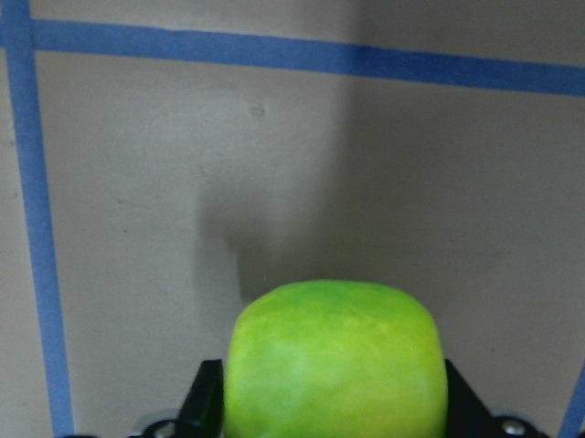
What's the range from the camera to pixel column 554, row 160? It's about 15.8 cm away.
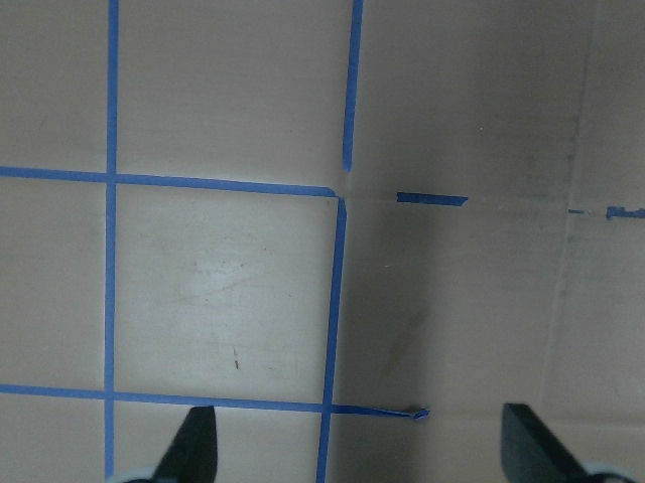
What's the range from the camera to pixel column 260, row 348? It's about 50.7 cm away.
